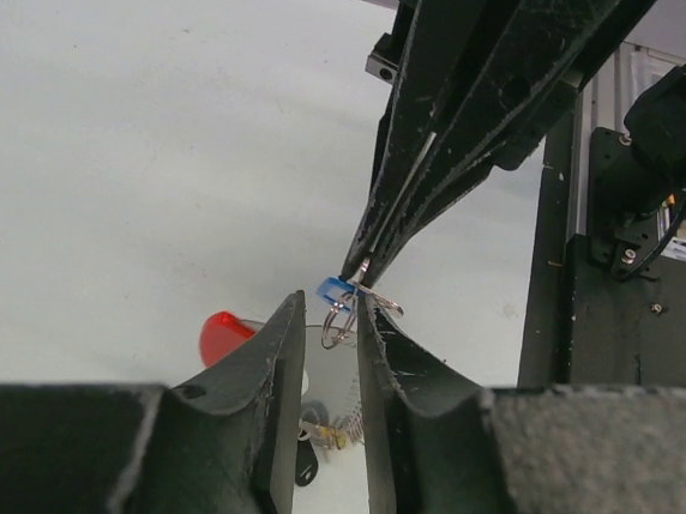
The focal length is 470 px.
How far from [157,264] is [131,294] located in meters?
0.035

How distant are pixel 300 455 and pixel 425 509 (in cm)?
30.6

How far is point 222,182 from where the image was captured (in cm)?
47.1

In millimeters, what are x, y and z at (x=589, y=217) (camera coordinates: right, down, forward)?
(256, -41, 488)

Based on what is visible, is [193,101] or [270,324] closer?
[270,324]

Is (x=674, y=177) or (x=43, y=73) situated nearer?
(x=674, y=177)

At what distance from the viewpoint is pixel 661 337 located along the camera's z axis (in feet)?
1.413

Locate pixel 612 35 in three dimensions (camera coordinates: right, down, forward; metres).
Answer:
(0.085, -0.070, 0.147)

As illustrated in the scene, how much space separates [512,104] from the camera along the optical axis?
0.139 m

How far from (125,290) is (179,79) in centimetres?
27.6

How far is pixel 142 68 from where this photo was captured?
1.785 ft

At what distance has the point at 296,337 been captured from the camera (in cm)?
12.8

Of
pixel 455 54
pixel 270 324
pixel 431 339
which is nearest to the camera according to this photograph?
pixel 270 324

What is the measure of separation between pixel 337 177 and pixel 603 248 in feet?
0.905

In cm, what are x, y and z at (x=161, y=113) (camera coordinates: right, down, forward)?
(-20.2, -16.0, 51.1)

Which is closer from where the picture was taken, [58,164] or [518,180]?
[58,164]

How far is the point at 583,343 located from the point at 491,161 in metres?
0.301

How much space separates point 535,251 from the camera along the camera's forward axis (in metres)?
0.481

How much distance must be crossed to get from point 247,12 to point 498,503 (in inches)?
27.41

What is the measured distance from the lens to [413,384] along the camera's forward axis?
8.0 centimetres

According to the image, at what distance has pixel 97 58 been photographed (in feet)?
1.787

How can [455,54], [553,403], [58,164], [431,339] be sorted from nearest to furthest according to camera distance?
[553,403]
[455,54]
[431,339]
[58,164]

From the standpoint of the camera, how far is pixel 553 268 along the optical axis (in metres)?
0.473
